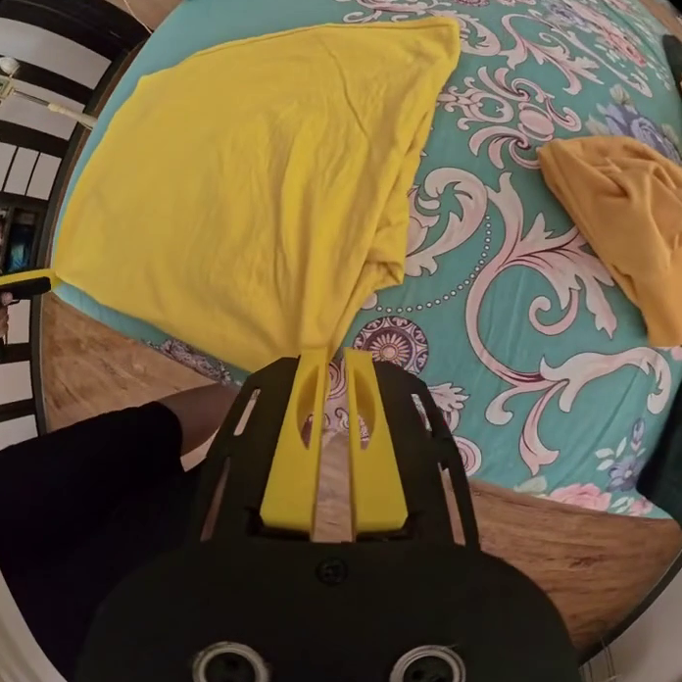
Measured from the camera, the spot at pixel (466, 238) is 8 inches away.
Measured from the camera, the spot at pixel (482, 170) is 8 inches away.
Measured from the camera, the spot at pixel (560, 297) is 7 inches away.
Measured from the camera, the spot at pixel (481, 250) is 8 inches away.
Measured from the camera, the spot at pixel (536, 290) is 7 inches away.
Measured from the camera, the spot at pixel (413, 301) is 8 inches away.
